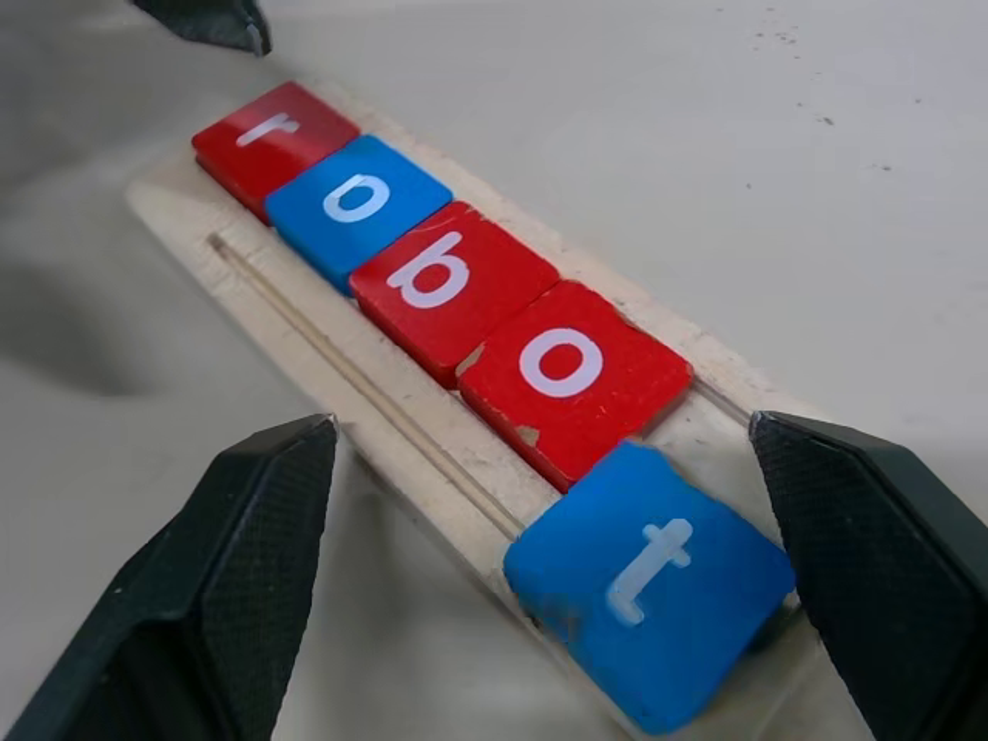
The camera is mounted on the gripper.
the red block at [567, 378] real width	3.0 centimetres
the red block at [567, 378] depth from viewpoint	10.7 centimetres
